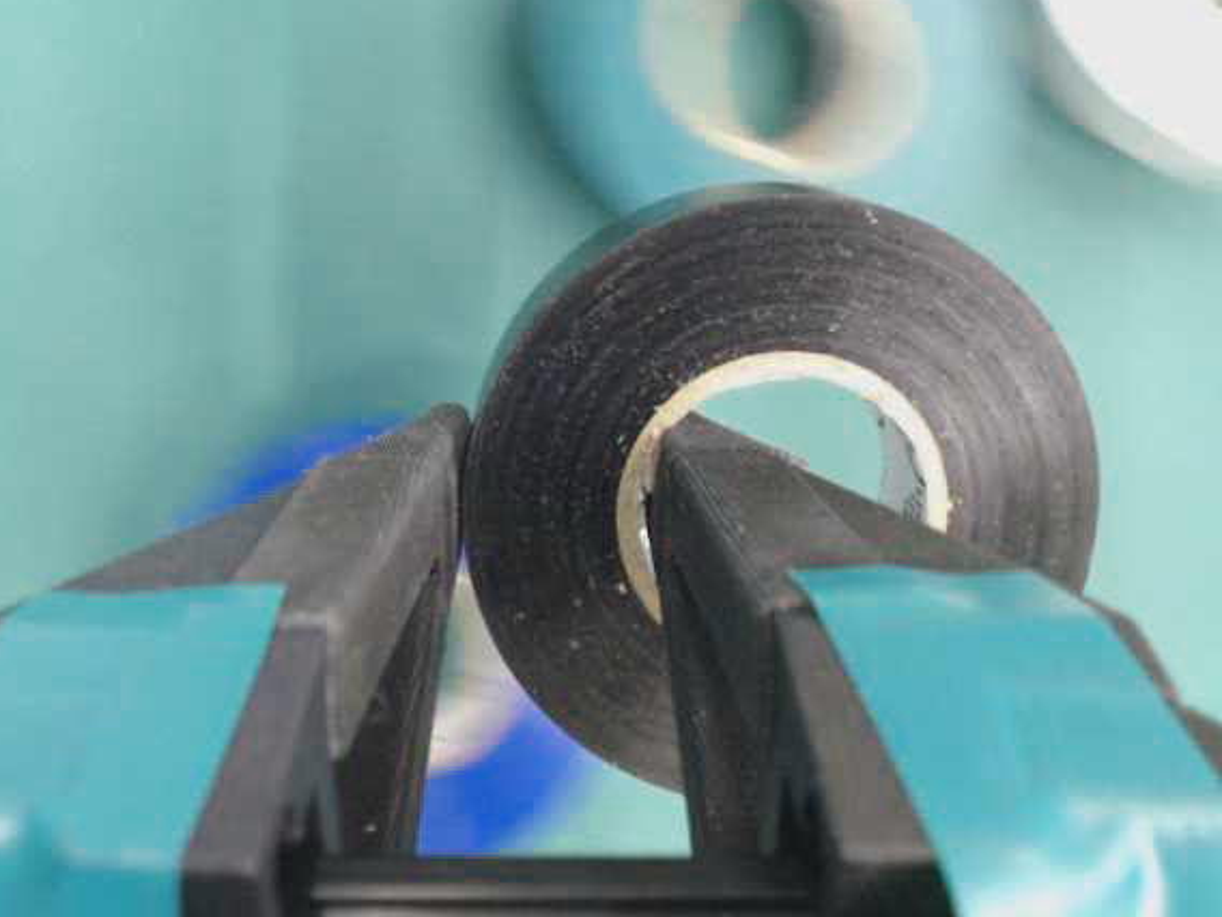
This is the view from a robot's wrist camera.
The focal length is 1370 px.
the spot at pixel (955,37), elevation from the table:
1.8 centimetres
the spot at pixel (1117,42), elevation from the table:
1.8 centimetres
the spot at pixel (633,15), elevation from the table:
1.6 centimetres
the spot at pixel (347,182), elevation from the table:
0.0 centimetres
